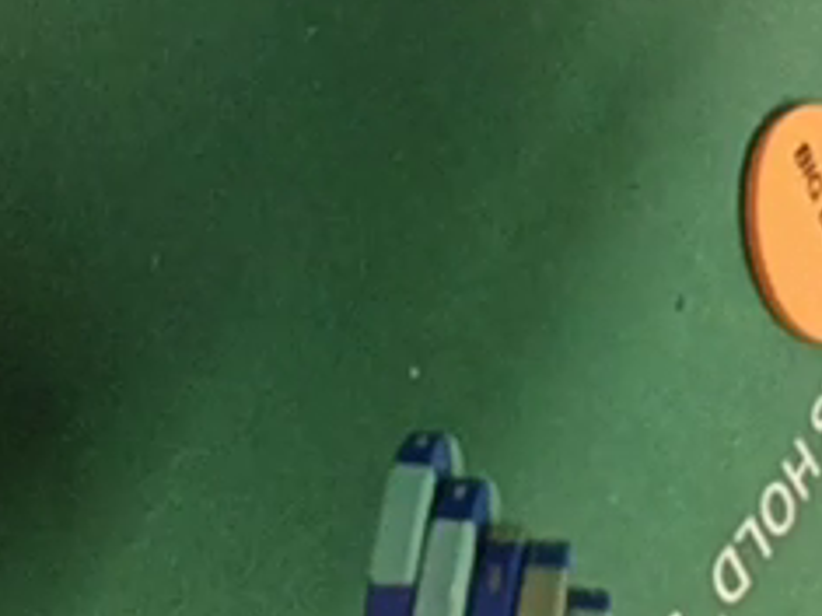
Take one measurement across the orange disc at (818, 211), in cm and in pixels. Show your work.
True size ≈ 5.0 cm
Edge pixels: (818, 103), (818, 344)
Size in pixels = 344 − 103 = 241 px
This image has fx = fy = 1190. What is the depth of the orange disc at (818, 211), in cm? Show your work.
Depth = focal length × true size / size in pixels = 1190 × 5.0 / 241 = 24.7 cm
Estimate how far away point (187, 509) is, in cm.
14.5
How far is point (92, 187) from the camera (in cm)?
13.8
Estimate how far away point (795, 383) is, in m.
0.23
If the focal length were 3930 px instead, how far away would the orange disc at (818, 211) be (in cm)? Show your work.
Depth = focal length × true size / size in pixels = 3930 × 5.0 / 241 = 81.5 cm
